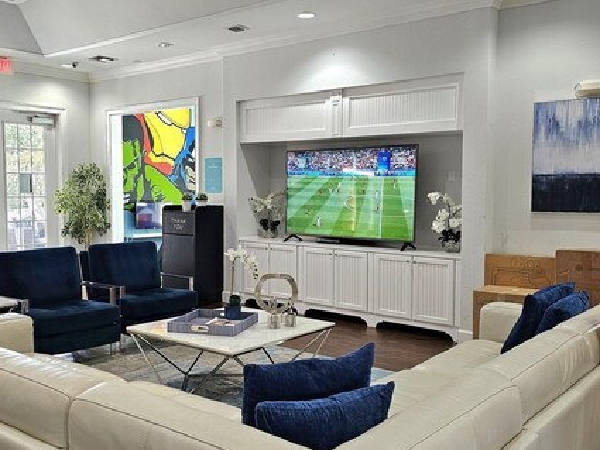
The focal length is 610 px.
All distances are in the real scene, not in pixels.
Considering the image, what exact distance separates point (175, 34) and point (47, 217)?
3515 mm

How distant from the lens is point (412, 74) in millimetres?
5627

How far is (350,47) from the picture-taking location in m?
6.05

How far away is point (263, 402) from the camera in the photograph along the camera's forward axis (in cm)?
166

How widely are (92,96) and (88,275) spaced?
4.40 meters

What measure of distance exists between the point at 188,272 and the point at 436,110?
3.44 meters

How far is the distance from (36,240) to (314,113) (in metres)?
4.46

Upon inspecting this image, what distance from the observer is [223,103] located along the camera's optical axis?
7.26 meters

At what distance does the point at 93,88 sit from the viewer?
8844 millimetres

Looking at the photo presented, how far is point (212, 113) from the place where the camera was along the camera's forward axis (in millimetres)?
7571

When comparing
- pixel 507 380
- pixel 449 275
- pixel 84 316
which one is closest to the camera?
pixel 507 380

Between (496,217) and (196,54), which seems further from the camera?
(196,54)

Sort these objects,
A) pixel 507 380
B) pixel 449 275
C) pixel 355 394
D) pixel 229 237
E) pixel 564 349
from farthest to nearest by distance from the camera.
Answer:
1. pixel 229 237
2. pixel 449 275
3. pixel 564 349
4. pixel 507 380
5. pixel 355 394

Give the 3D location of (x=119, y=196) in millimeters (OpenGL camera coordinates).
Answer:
(-2603, 407, -8779)

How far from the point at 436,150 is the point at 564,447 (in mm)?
4156

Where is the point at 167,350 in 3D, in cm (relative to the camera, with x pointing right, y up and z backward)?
(-111, -105, -510)

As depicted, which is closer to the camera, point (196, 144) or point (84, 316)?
point (84, 316)

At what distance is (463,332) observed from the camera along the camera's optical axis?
5.37 meters

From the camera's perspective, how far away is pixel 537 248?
514 cm

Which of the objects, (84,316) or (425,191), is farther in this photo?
(425,191)

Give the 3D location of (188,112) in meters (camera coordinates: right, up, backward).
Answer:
(-1.50, 1.52, -8.22)

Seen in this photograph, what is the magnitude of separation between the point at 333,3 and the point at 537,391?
4244mm

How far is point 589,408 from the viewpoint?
97.0 inches
